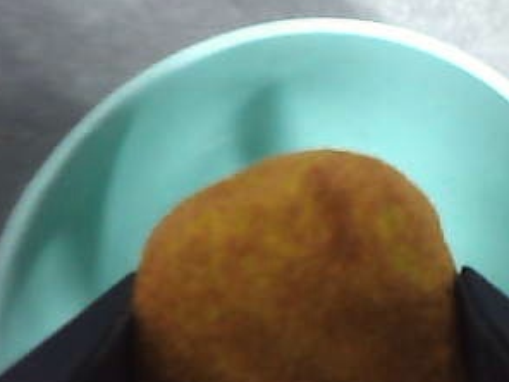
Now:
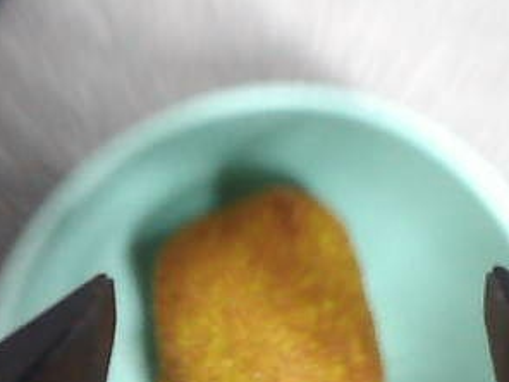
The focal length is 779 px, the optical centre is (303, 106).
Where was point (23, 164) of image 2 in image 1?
[22, 89]
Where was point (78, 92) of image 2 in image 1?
[85, 13]
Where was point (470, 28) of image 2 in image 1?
out of view
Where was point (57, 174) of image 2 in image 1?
[60, 103]
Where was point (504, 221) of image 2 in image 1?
out of view
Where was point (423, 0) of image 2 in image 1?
out of view
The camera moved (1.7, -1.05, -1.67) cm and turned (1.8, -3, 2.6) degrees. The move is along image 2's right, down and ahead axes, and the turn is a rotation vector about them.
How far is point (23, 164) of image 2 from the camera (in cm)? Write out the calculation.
Match in image 1: (22, 89)
Lens distortion: small
Without the rotation = (22, 89) rotated by (-1.8, 3, -2.6) degrees = (67, 125)
Disparity in x = 67 - 23 = 44 px
Pixels from centre = 67 - 303 = -236 px
Depth = (focal length * move right - pixels from centre * move ahead) / disparity = (779 * 1.7 - (-236) * (-1.67)) / 44 = (1324.3 - 394.12) / 44 = 930.18 / 44 = 21.1 cm
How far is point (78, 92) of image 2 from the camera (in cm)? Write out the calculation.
Match in image 1: (85, 13)
Lens distortion: small
Without the rotation = (85, 13) rotated by (-1.8, 3, -2.6) degrees = (126, 48)
Disparity in x = 126 - 78 = 48 px
Pixels from centre = 126 - 303 = -177 px
Depth = (focal length * move right - pixels from centre * move ahead) / disparity = (779 * 1.7 - (-177) * (-1.67)) / 48 = (1324.3 - 295.59) / 48 = 1028.71 / 48 = 21.4 cm
